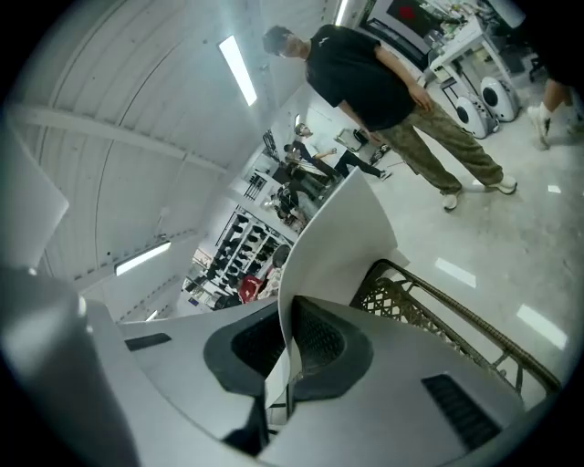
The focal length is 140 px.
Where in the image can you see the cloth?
(334,242)

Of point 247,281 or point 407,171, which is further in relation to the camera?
point 247,281

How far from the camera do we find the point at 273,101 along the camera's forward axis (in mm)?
2428

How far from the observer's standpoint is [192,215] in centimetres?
291.4

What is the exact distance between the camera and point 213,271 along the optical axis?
10.183ft

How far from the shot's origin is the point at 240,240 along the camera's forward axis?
3.020m

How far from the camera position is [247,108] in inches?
84.87

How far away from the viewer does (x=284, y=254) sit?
9.317 ft

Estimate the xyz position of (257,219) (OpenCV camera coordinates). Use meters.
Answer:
(-0.915, -0.217, 3.367)

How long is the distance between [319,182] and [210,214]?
3.233 meters

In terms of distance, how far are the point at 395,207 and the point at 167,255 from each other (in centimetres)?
453.2

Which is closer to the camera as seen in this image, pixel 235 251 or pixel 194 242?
pixel 235 251

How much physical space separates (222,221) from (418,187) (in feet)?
27.345

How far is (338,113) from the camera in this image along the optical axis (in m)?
3.032

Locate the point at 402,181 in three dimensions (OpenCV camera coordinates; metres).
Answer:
(1.462, -0.635, 1.535)

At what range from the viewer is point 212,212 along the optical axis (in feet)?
10.851

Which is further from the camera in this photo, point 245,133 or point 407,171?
point 245,133

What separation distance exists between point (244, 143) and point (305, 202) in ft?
6.888
